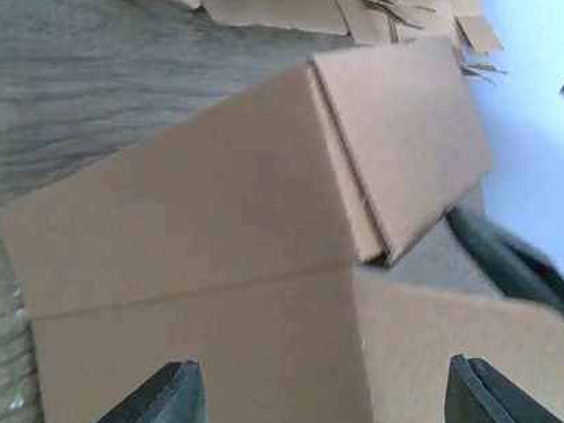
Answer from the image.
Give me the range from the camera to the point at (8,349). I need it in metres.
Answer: The point at (8,349) sits about 0.238m away.
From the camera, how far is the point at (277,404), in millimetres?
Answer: Approximately 139mm.
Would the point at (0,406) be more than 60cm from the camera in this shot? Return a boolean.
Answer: false
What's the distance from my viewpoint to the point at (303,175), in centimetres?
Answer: 13.3cm or so.
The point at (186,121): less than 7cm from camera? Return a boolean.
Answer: false
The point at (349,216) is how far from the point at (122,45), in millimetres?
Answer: Best guess: 222mm.
